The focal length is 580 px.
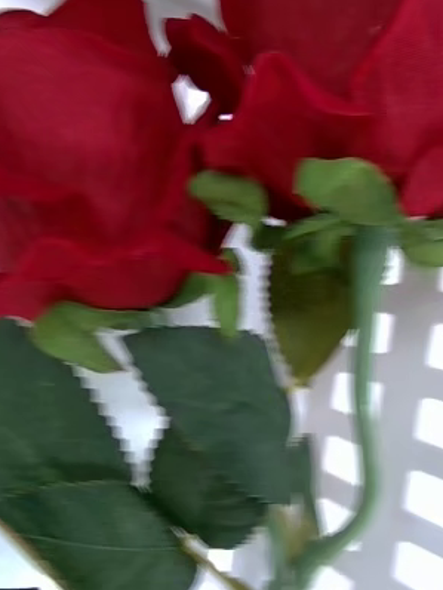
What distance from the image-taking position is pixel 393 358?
0.208m

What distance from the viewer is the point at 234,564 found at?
0.231 m

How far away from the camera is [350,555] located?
0.719 feet

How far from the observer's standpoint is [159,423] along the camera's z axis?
0.205m

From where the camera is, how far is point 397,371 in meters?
0.207

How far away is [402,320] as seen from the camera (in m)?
0.206
